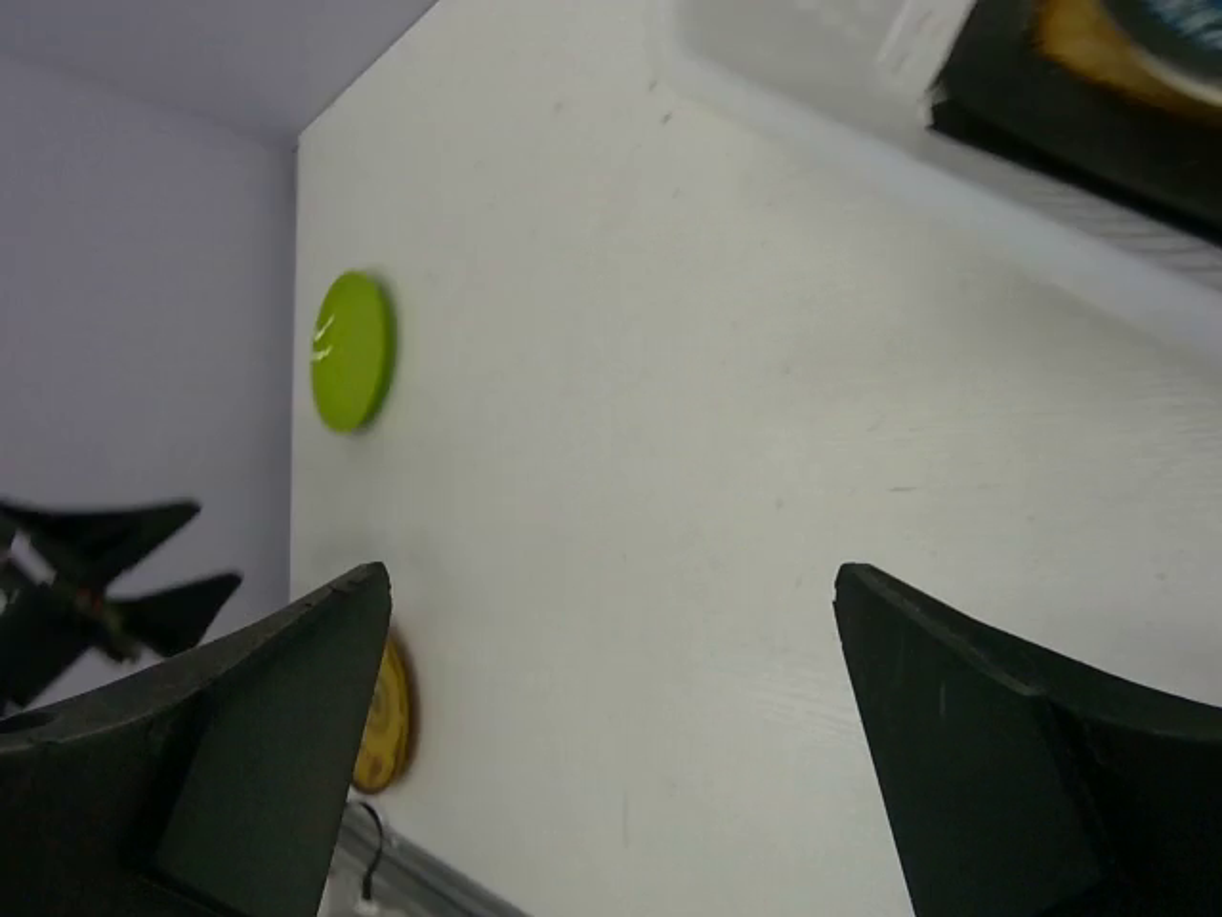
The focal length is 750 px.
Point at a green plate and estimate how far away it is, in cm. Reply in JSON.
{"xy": [354, 329], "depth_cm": 69.0}
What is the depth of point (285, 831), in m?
0.10
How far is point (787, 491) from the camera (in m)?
0.36
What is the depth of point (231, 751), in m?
0.09
